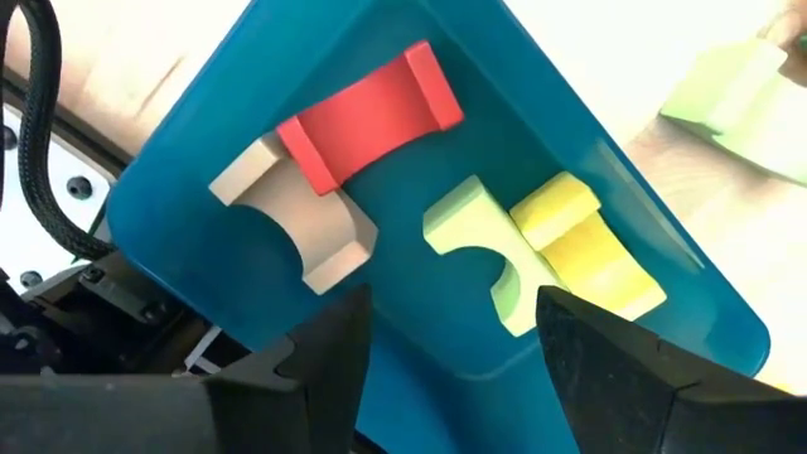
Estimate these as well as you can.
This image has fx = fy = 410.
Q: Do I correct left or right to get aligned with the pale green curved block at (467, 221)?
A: right
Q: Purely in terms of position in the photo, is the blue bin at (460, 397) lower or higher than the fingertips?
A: Lower
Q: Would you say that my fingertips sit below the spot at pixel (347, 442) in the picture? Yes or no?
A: No
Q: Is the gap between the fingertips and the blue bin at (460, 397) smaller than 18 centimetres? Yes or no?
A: Yes
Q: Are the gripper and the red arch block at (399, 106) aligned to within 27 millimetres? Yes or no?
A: No
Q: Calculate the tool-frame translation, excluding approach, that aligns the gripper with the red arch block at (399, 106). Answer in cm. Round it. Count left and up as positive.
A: (1, 5)
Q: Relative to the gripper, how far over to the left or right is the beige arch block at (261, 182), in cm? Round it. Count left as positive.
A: 7
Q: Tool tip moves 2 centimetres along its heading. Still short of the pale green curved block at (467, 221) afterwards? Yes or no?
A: Yes
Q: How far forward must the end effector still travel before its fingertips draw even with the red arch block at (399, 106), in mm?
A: 56
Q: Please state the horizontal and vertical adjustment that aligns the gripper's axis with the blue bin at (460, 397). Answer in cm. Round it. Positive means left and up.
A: (-2, -10)
